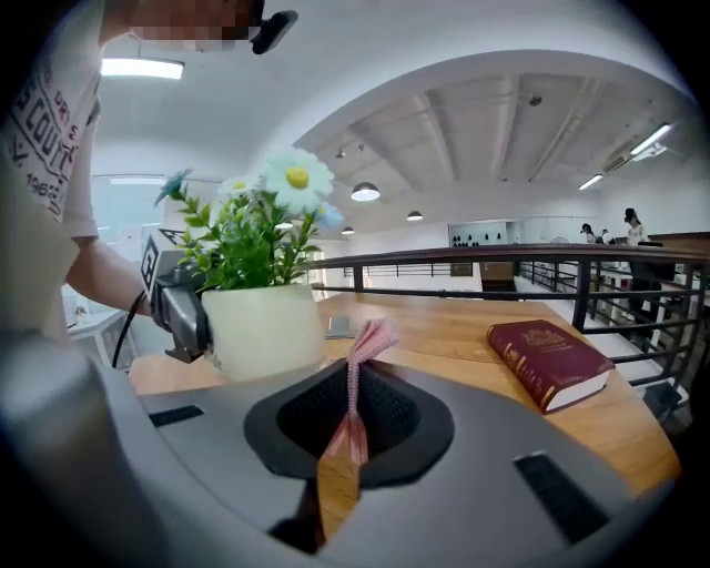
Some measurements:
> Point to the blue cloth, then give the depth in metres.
The camera can't see the blue cloth from here.
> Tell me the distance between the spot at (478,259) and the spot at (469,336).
0.485 metres
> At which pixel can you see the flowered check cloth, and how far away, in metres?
I don't see a flowered check cloth.
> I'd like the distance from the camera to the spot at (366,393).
0.090 metres
